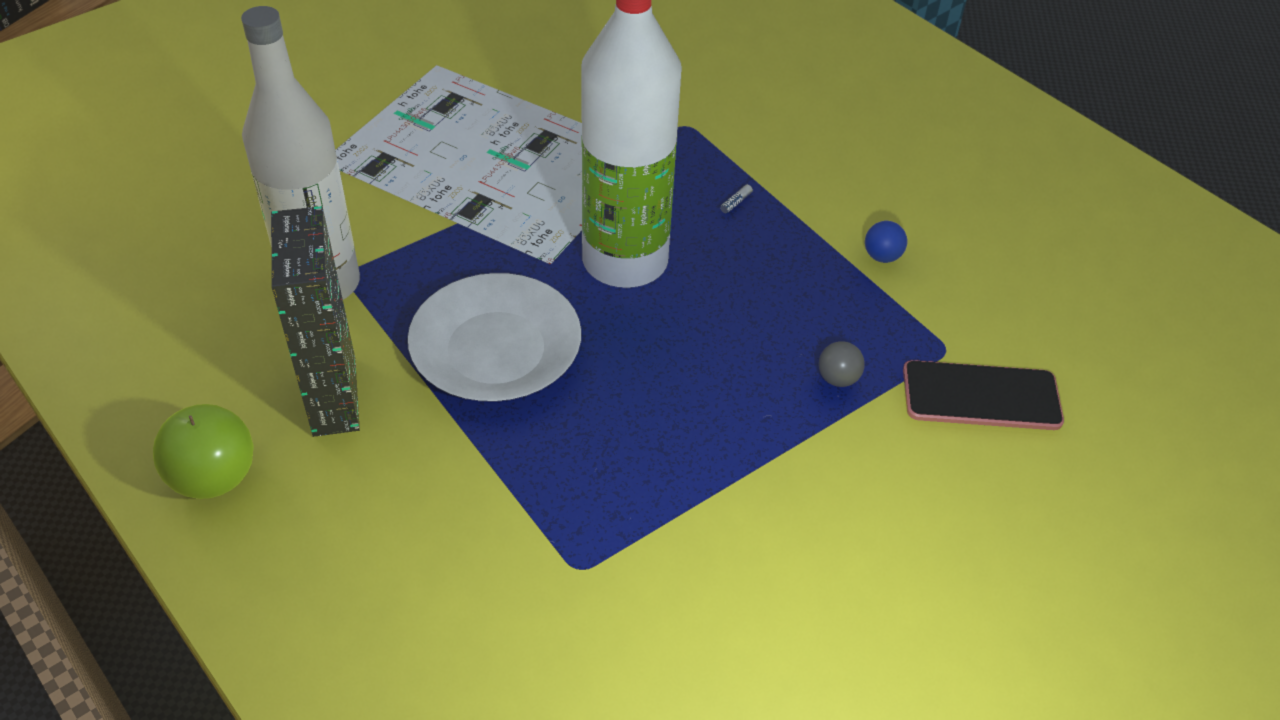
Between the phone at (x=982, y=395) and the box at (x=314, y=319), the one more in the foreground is the box.
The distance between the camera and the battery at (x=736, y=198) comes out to 131 centimeters.
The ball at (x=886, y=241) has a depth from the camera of 123 centimeters.
